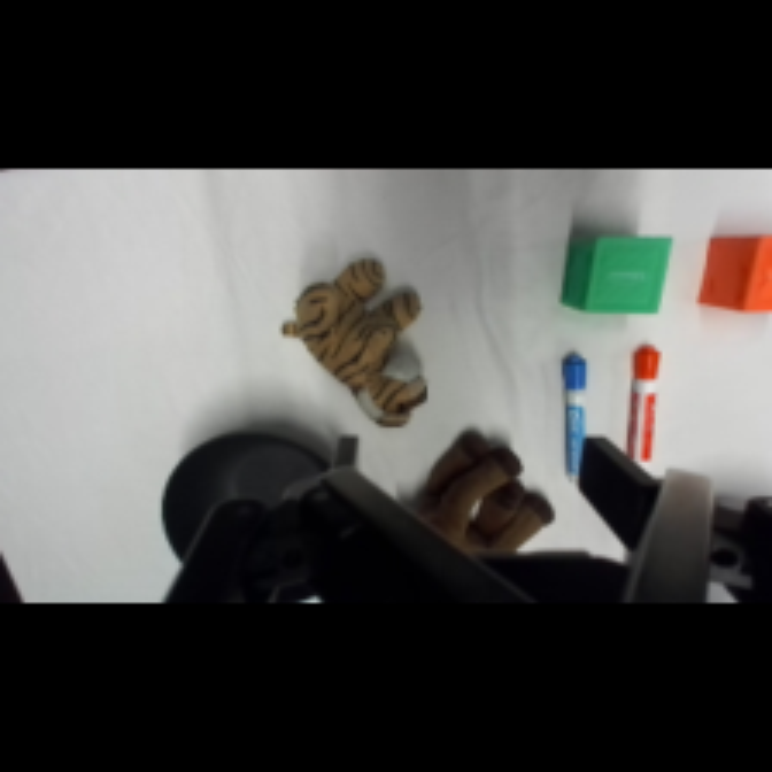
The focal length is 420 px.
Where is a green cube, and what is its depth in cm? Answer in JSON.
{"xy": [615, 270], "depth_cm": 32.0}
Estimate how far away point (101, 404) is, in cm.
41.5
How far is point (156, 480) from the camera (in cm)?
43.8
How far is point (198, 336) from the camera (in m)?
0.394
